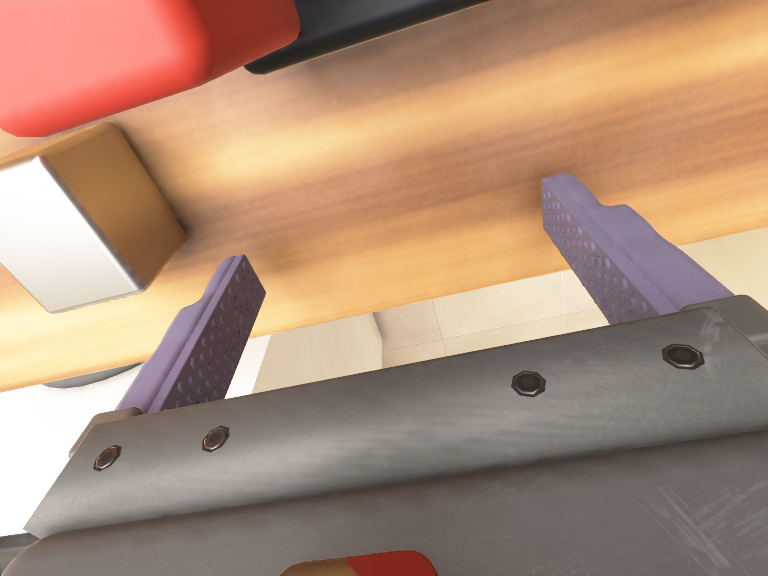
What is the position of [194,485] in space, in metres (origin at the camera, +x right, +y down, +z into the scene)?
(-0.028, 0.029, 0.060)

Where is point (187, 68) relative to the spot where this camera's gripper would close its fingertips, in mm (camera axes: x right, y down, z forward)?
(-24, -6, -108)

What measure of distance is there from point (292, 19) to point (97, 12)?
0.054 metres

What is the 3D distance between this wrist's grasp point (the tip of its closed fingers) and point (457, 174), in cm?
3.6

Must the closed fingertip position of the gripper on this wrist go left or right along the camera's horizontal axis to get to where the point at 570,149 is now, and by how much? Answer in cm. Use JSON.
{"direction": "right", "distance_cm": 6.6}

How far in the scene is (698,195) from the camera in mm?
158

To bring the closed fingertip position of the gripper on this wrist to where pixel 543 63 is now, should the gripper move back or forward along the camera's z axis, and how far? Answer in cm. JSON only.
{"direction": "back", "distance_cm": 2.1}

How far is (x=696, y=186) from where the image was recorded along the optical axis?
0.155 m

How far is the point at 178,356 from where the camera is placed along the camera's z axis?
0.363 feet

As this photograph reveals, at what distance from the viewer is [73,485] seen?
0.217 feet

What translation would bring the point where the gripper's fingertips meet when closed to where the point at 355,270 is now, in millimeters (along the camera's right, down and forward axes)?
(-15, 10, 26)

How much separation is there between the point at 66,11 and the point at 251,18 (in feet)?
0.084

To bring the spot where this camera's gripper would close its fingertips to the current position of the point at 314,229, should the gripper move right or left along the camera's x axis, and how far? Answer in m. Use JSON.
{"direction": "left", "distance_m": 0.031}

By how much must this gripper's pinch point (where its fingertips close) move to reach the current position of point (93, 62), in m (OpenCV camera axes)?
(-0.034, -0.006, -0.109)

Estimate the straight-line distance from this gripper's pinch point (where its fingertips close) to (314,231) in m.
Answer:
0.035

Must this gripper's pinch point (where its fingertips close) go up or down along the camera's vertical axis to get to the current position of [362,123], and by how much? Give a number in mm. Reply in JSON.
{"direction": "up", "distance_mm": 40}

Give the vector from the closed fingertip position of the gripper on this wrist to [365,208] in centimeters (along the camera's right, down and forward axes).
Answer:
(-1.0, -1.4, 0.9)

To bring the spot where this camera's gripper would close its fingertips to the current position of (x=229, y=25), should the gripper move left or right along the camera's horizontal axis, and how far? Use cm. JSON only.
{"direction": "left", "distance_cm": 2.2}

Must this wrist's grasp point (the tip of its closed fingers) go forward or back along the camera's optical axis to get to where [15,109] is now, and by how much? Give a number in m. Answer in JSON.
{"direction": "back", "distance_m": 0.106}
